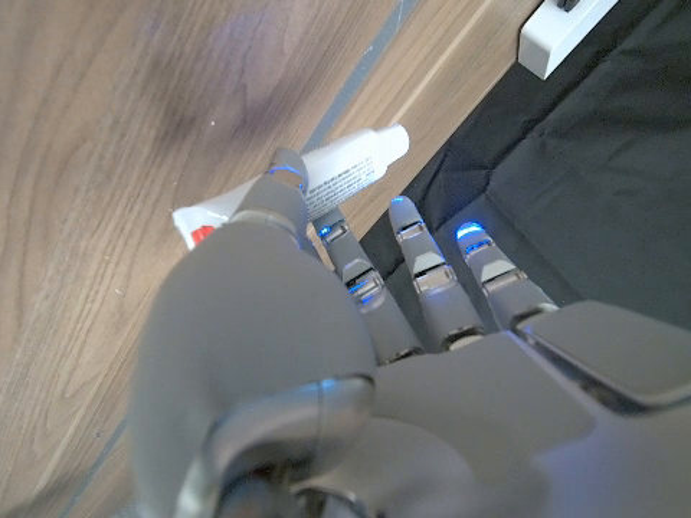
Distance (the surface at (6, 341), the surface at (98, 403)): 0.18 metres
deeper of the surface at (23, 423) and the surface at (98, 403): The surface at (98, 403)
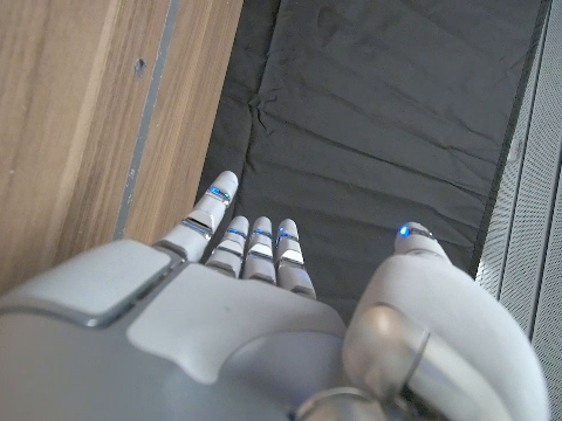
Distance (the surface at (28, 242), the surface at (305, 214)): 0.54 metres
deeper of the surface at (305, 214) and the surface at (218, 91): The surface at (305, 214)
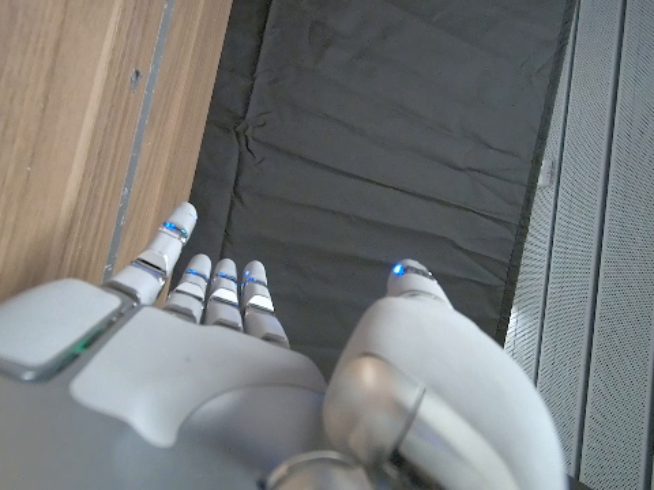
Distance (the surface at (496, 285), the surface at (244, 183)): 0.70 metres
deeper of the surface at (17, 112) and the surface at (496, 285): The surface at (496, 285)
